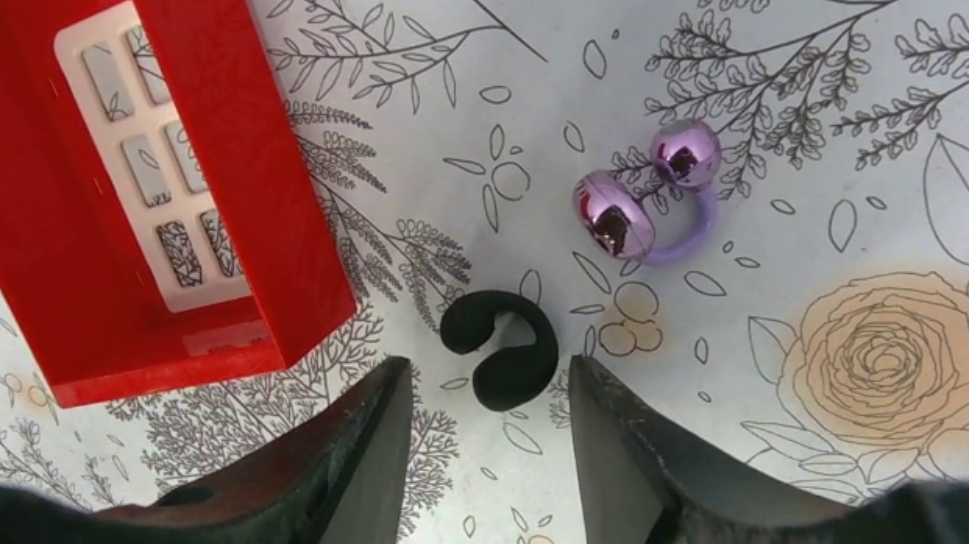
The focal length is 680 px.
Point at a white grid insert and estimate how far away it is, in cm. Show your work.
Pixel: (116, 83)
Opposite edges: (90, 18), (208, 305)
Size in the image = sqrt((208 - 90)^2 + (305 - 18)^2) = 310 px
Actual size: about 7.1 cm
Depth = focal length * actual size / size in the image = 680 * 7.1 / 310 = 15.6 cm
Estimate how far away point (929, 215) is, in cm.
12.3
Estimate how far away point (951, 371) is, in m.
0.132
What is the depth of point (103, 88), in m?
0.158
